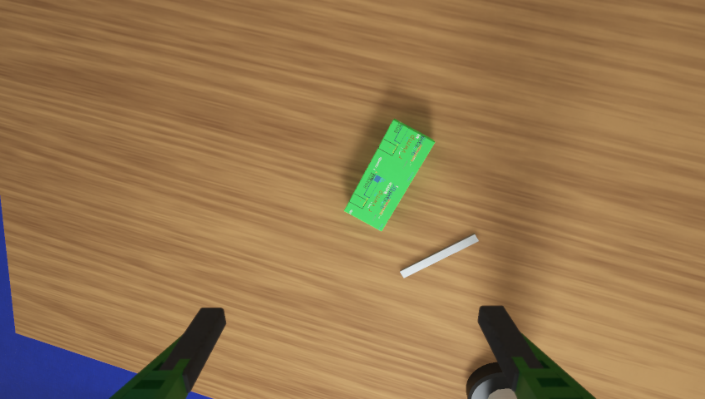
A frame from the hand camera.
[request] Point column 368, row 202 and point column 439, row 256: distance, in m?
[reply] 0.108 meters.
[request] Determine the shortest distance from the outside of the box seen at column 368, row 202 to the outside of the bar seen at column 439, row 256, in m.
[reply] 0.061 meters.
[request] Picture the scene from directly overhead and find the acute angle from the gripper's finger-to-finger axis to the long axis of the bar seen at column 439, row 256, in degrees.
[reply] 33 degrees.
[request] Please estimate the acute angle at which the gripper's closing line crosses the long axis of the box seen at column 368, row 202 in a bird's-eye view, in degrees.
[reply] 62 degrees.
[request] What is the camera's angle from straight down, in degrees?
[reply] 18 degrees.
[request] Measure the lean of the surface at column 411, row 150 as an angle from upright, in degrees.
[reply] 90 degrees.
